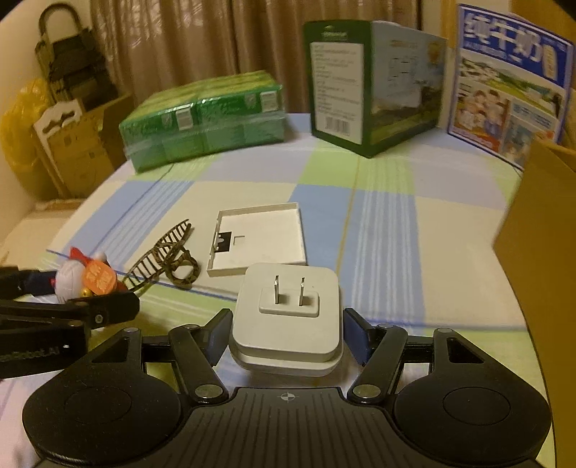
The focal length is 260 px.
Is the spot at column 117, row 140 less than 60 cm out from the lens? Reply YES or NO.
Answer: NO
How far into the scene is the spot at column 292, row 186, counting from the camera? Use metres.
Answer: 0.326 m
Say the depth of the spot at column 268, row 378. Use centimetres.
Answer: 15.6 cm
